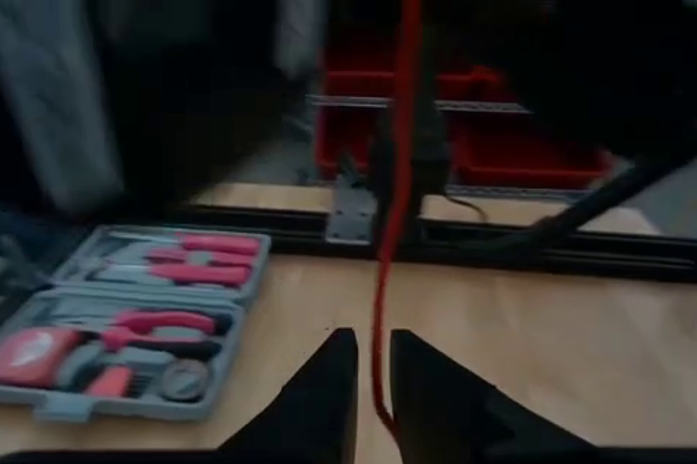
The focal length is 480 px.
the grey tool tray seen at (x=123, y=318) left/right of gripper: left
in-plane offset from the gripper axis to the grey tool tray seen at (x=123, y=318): 200 millimeters to the left, then 134 millimeters down
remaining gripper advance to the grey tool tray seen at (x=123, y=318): 291 millimeters
